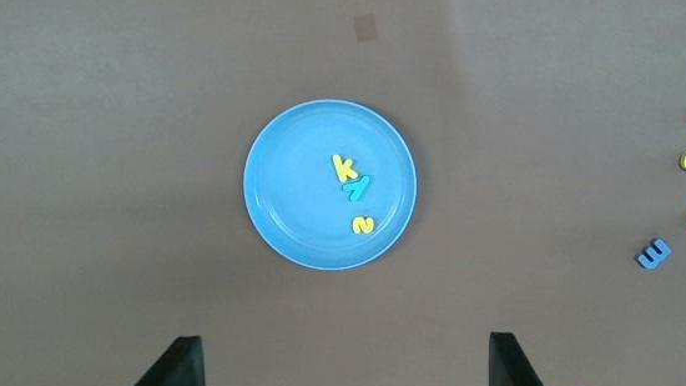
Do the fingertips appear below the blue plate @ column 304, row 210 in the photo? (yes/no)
yes
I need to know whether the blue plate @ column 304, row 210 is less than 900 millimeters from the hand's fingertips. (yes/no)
yes
